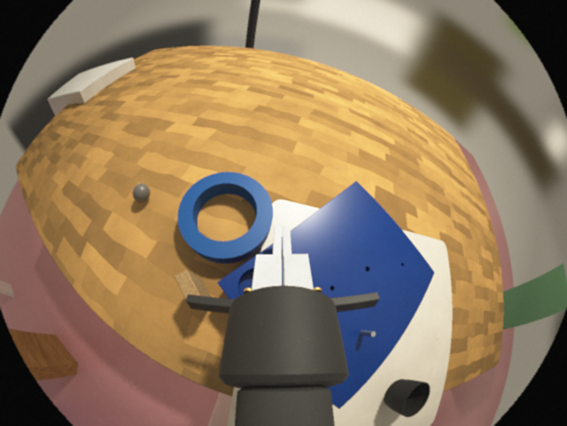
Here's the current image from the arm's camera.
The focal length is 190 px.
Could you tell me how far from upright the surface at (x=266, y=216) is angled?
About 90°.

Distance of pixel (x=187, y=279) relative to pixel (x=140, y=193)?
About 5.9 inches.

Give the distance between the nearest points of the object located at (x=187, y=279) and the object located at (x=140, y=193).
About 5.2 inches.

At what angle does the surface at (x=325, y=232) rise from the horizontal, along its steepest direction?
About 0°.

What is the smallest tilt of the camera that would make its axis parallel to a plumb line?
About 30°.

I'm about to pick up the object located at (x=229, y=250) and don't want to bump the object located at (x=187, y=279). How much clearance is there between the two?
About 0.9 inches.

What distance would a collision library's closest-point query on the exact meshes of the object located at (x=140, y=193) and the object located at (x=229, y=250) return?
About 2.5 inches.

